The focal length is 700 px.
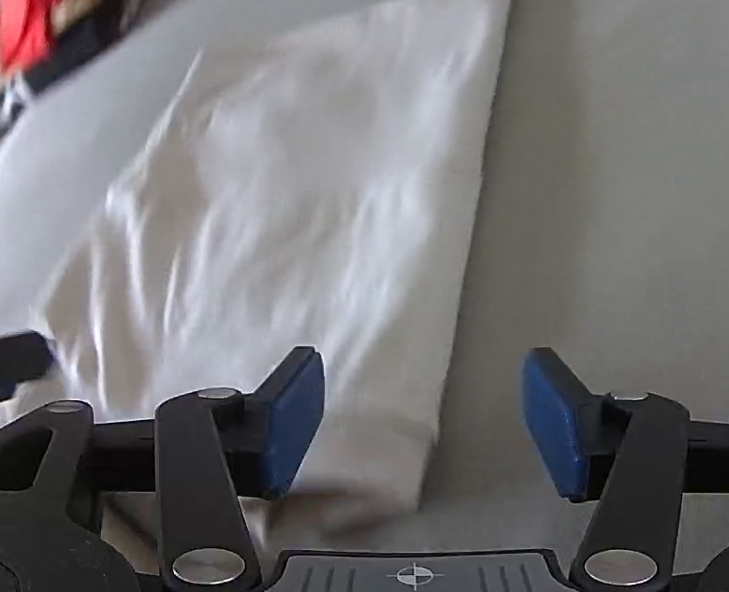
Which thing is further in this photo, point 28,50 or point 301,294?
point 28,50

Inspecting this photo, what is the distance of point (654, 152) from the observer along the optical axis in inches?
9.56

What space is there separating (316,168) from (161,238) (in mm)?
97

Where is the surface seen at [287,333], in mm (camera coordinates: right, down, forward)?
(-31, 15, 286)

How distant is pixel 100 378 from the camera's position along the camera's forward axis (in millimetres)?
328

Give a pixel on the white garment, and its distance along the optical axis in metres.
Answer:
(305, 187), 0.337 metres

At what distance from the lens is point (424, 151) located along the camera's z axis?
30.9 cm

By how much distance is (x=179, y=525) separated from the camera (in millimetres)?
69

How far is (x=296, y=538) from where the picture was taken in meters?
0.23

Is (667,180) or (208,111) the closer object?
(667,180)

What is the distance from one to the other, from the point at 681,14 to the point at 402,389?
0.677ft

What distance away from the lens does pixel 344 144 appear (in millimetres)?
341

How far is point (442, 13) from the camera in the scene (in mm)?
363

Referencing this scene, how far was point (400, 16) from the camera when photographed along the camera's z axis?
382 millimetres

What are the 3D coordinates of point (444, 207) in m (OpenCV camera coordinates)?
(0.033, -0.036, 0.282)

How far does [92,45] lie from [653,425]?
68.0 centimetres

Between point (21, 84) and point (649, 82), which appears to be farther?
point (21, 84)

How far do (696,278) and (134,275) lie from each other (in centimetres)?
27.7
